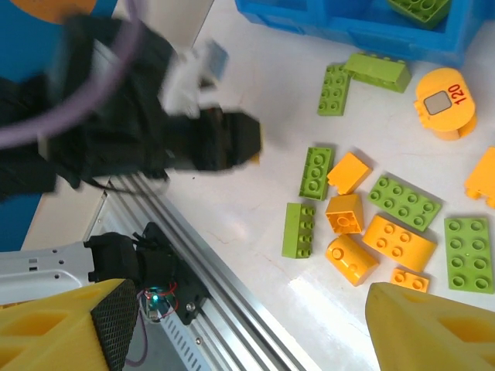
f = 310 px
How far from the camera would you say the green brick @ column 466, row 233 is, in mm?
Close to 268 mm.
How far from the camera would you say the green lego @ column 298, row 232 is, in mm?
Close to 350 mm.
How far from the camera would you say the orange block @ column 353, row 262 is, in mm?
Close to 307 mm.
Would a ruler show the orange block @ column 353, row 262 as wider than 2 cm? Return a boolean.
true
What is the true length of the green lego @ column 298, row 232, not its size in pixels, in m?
It comes to about 0.06 m.
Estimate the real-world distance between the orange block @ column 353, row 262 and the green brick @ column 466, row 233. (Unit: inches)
~4 in
